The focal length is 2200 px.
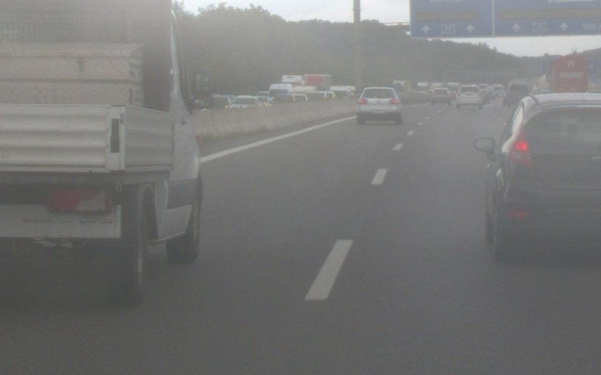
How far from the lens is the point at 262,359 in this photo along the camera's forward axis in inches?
486

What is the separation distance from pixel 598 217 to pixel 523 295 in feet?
3.06

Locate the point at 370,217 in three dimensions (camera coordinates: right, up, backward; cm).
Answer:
(81, -34, -2531)

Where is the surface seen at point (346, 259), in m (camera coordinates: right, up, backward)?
(0.41, -0.63, -19.46)

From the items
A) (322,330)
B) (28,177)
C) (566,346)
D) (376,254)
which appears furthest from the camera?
(376,254)

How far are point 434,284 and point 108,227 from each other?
477cm

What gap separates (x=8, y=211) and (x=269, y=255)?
24.9ft

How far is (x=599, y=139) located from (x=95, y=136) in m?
5.88

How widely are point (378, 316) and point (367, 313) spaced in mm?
228

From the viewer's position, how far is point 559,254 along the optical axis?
16822 mm

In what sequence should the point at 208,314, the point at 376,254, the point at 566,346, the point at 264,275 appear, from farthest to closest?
the point at 376,254 > the point at 264,275 > the point at 208,314 > the point at 566,346

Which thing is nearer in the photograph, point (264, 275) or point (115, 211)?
point (115, 211)

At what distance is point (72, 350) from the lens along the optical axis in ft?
42.1

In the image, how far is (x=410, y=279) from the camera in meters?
17.4

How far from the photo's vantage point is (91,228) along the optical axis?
1228 cm

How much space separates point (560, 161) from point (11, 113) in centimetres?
480

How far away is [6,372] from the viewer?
1176 centimetres

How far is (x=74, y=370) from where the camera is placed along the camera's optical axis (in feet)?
38.6

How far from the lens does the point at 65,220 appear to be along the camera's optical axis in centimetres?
1214

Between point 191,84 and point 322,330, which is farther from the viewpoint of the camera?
point 191,84

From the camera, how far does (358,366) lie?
12100 mm

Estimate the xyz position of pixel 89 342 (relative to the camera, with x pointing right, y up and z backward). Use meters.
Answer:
(-1.24, -0.90, -13.01)

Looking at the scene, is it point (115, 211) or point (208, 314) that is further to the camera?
point (208, 314)
